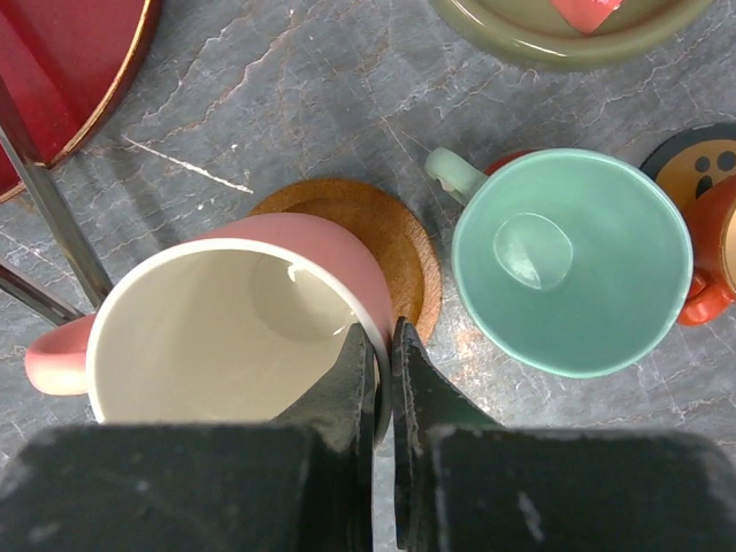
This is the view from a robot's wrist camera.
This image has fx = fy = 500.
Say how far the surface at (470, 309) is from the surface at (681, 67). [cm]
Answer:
roughly 16.6cm
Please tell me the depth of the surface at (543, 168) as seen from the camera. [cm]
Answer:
Around 19.0cm.
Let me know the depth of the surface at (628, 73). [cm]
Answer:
It's about 23.4cm away.
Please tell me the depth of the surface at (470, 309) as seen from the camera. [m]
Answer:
Approximately 0.191m.
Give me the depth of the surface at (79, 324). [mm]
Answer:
Looks like 163mm.
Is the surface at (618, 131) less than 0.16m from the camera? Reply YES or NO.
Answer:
NO
